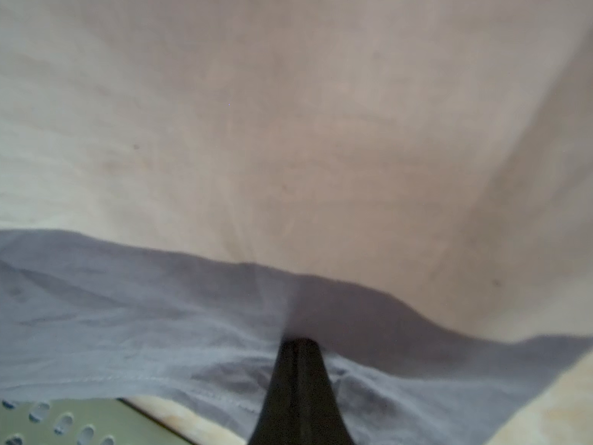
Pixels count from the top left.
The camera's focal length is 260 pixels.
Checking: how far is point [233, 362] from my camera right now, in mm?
111 millimeters from the camera.
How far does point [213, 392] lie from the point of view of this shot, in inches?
4.7 inches or so.
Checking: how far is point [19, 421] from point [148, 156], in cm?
I'd say 19.2 centimeters.
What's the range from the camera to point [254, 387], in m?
About 0.114 meters from the camera.
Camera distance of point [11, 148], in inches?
Its depth is about 2.7 inches.
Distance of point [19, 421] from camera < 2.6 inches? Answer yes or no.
no
